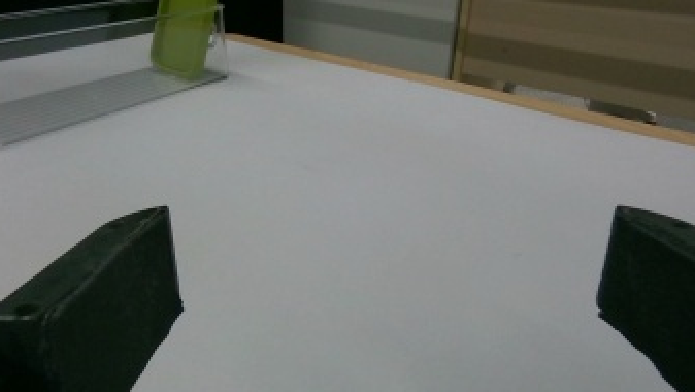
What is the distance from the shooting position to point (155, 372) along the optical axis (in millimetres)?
176

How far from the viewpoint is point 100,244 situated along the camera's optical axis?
7.4cm

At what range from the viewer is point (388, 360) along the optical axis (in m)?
0.182

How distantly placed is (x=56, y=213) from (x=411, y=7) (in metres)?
1.461

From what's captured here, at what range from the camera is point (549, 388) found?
0.171m

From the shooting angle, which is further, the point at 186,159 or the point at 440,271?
the point at 186,159

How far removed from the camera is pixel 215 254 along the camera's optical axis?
0.236 m

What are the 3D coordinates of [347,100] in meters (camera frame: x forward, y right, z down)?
(0.432, 0.000, -0.092)

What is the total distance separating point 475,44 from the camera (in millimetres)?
1488

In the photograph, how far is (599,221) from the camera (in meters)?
0.265

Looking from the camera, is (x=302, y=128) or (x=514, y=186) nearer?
(x=514, y=186)

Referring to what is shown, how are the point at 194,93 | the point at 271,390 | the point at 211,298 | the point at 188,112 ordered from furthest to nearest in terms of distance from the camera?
the point at 194,93 > the point at 188,112 > the point at 211,298 > the point at 271,390

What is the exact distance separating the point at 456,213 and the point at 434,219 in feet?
0.054

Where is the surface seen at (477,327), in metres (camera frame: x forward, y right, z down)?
(0.197, 0.057, 0.058)

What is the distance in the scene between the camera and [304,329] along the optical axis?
19.5 cm

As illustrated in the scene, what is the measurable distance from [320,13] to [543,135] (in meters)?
1.546

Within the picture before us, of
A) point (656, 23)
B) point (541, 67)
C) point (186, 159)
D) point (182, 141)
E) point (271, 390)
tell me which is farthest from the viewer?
point (541, 67)

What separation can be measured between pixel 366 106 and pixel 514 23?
3.883 ft

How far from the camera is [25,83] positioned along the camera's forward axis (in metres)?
0.337

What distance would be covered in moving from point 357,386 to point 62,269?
130 millimetres

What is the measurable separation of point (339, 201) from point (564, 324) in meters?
0.142

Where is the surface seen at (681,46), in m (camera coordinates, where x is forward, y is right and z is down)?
(1.174, 0.885, -0.396)

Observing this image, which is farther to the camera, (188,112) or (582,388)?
(188,112)
